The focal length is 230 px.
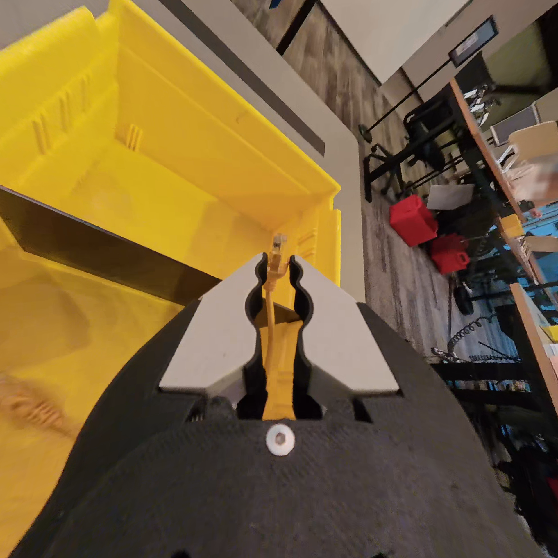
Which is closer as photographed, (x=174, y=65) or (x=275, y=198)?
(x=174, y=65)

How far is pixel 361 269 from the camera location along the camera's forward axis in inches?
16.70

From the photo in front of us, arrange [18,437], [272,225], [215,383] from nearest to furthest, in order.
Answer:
[215,383] → [18,437] → [272,225]

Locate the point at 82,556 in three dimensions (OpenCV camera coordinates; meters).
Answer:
(-0.030, 0.043, 0.036)

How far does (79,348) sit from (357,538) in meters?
0.192

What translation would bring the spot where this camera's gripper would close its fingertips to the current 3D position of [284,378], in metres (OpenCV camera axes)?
(0.004, 0.094, 0.034)

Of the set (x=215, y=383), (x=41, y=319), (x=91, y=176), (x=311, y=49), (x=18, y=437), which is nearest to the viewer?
(x=215, y=383)

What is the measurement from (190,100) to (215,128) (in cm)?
2.5

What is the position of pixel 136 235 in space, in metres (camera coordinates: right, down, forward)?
(-0.125, -0.038, 0.205)

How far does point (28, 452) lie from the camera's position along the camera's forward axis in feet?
0.436

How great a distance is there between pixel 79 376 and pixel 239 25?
60.0cm

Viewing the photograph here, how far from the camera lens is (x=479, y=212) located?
7.911 ft

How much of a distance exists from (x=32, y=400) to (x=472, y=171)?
2.482 metres

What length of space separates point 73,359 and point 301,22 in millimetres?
2098

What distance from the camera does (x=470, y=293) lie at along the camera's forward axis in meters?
3.175

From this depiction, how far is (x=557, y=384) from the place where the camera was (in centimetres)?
87.1

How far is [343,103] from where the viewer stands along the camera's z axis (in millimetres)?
2702

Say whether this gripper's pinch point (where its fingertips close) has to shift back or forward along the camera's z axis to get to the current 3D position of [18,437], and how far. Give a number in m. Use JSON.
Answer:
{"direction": "back", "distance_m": 0.020}

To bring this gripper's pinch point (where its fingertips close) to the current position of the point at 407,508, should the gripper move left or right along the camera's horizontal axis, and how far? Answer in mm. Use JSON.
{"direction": "right", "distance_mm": 22}

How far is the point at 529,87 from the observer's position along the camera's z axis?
4669 millimetres

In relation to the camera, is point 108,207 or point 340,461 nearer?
point 340,461

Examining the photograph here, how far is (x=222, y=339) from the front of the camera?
3.04 inches

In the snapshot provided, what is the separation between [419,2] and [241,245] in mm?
4819

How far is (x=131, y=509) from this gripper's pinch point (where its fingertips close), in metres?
0.127

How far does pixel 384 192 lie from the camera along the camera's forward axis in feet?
8.238

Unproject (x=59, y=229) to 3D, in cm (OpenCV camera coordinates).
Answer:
(-11.9, -2.7, 12.7)

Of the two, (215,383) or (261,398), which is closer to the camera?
(215,383)
